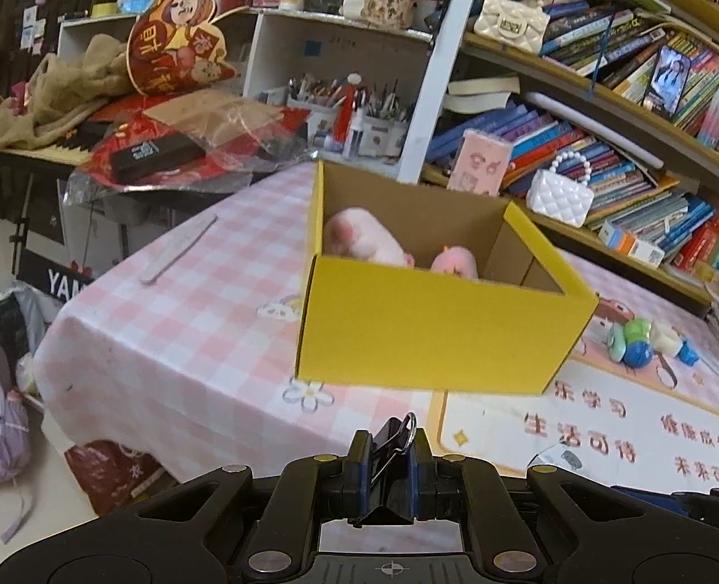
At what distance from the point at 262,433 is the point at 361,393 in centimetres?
8.8

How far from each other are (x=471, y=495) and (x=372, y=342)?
24.1cm

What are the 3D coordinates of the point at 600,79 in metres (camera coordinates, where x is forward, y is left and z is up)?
(0.658, -0.464, 0.443)

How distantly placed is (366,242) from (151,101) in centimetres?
73.1

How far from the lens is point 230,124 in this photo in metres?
0.69

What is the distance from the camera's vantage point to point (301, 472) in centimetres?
8.8

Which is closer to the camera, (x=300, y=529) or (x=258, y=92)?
(x=300, y=529)

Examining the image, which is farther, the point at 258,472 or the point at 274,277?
the point at 274,277

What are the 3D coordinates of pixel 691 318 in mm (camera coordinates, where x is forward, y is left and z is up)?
(679, -698, -34)

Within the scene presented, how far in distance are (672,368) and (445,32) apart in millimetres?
671

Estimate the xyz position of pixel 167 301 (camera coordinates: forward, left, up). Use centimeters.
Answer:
(38.3, 19.0, -0.5)

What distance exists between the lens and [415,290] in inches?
11.48

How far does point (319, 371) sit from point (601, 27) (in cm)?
78.5

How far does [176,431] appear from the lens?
35.8 centimetres

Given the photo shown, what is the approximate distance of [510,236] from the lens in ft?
1.56

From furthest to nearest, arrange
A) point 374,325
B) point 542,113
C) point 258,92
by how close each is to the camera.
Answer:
point 258,92 → point 542,113 → point 374,325

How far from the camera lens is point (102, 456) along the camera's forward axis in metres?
0.77

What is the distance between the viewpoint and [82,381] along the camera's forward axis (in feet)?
1.25

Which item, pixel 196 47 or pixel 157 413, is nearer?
pixel 157 413

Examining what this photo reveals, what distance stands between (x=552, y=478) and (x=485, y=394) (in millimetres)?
300

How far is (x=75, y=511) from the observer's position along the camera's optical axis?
76.8 centimetres

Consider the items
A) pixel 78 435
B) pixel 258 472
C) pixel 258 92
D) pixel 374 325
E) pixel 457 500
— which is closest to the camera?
pixel 457 500

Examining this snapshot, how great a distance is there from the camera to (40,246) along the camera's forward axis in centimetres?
142.9
